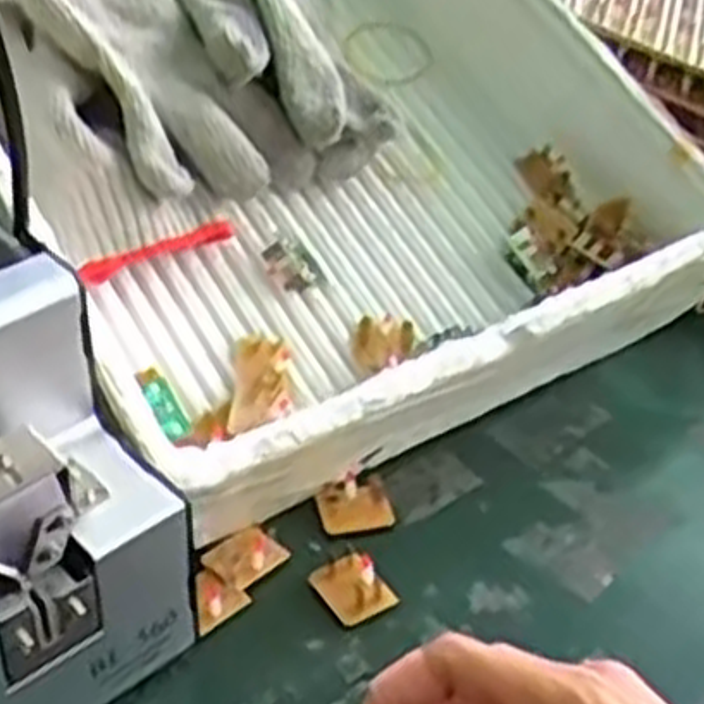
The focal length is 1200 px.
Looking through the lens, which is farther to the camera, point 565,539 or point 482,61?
point 482,61

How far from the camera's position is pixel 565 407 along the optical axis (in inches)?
23.16

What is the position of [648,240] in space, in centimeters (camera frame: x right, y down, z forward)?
(15.1, -5.7, 62.0)

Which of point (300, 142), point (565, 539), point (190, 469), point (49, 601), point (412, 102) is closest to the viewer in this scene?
point (49, 601)

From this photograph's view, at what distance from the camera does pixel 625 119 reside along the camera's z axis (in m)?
0.619

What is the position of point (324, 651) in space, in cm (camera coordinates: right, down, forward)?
(-1.1, 11.4, 46.7)

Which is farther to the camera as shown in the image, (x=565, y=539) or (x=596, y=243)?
(x=596, y=243)

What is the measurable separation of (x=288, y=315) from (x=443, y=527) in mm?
122

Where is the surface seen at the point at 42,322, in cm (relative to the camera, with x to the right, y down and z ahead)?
(-11.2, -1.0, 42.8)

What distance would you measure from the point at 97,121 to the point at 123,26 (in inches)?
2.20

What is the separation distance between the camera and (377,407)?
1.563 ft

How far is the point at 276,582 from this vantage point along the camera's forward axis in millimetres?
497

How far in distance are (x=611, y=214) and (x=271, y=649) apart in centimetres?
28.8

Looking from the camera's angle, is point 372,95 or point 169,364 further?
point 372,95

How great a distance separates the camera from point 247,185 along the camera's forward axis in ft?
1.864

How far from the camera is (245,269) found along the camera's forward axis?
1.870 ft

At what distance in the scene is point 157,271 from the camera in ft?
1.829

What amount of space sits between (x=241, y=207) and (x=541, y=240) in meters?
0.151

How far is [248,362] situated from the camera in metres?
0.540

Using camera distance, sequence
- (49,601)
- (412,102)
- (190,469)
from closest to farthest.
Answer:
(49,601) < (190,469) < (412,102)

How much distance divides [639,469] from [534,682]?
0.227 meters

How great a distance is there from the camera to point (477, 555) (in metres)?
0.509

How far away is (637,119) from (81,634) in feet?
1.234
